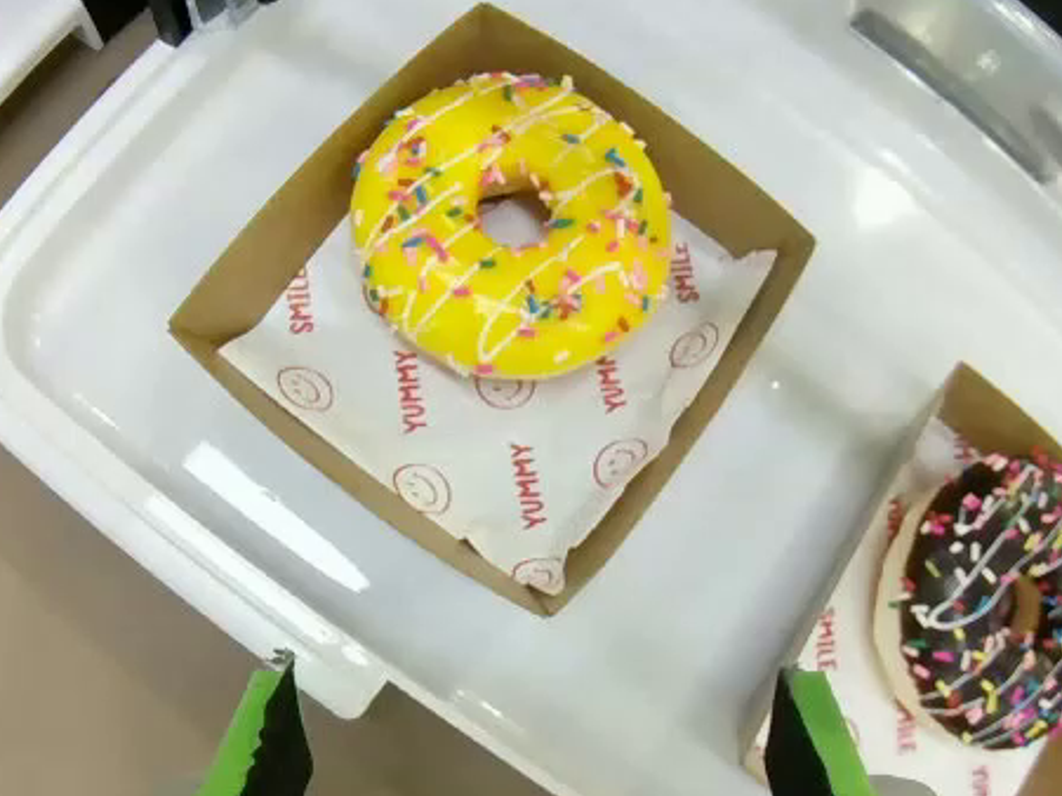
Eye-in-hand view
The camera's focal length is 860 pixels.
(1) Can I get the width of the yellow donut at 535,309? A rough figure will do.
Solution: I'd say 91 millimetres.
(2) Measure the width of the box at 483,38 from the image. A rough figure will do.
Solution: Something like 134 millimetres.
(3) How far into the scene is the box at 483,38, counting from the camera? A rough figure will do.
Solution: 249 millimetres.
